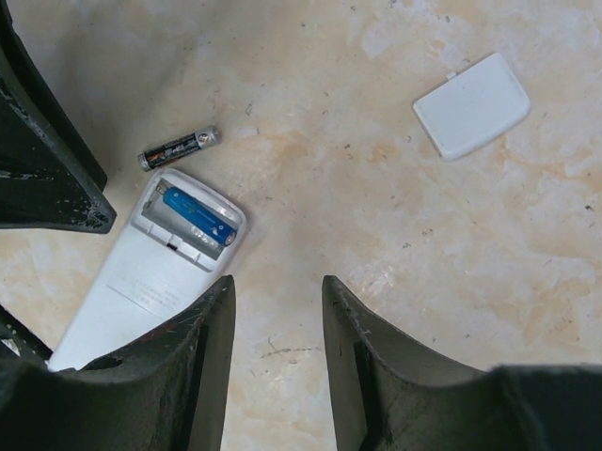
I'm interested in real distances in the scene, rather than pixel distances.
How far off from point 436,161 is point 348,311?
13.3 centimetres

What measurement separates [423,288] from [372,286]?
0.090ft

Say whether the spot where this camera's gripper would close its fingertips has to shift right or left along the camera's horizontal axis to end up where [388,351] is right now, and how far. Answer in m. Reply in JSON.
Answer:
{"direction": "right", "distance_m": 0.026}

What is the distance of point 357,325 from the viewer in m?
0.096

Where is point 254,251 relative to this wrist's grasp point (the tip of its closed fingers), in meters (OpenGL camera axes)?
(-0.017, 0.008, -0.070)

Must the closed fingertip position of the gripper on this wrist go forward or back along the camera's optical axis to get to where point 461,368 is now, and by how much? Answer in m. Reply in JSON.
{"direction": "back", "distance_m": 0.077}

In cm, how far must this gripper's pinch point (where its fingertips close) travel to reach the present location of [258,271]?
7.3

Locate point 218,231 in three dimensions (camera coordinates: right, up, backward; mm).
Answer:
(-40, -3, -196)

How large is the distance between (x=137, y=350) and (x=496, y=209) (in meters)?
0.193

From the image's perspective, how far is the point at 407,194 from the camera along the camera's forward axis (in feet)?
0.702

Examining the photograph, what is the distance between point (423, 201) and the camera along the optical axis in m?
0.214

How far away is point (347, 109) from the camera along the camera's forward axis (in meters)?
0.209

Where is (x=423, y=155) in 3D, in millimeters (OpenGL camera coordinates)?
(63, 36, -211)

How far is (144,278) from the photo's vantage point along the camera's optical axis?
0.669 feet

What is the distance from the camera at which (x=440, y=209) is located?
21.5 centimetres

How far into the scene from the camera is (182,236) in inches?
7.98

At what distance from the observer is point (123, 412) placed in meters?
0.046

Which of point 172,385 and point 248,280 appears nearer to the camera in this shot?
point 172,385

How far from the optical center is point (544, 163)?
211 mm

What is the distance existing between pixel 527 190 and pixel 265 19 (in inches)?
6.30

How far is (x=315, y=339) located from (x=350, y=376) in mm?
144

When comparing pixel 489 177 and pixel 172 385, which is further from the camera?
pixel 489 177

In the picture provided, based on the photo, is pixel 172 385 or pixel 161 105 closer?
pixel 172 385

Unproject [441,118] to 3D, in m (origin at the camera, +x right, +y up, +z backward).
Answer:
(0.070, 0.053, -0.204)

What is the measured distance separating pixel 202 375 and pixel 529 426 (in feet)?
0.220
